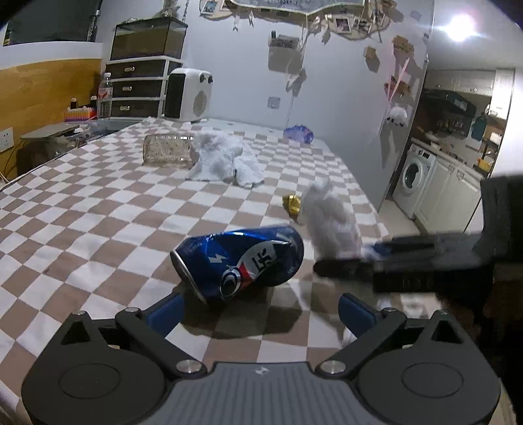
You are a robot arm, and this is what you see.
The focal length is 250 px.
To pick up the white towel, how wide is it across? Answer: Roughly 5.4 in.
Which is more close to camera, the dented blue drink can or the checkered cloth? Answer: The dented blue drink can.
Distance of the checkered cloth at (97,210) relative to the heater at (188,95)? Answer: Roughly 26.7 in.
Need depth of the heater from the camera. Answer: Roughly 29.7 in.
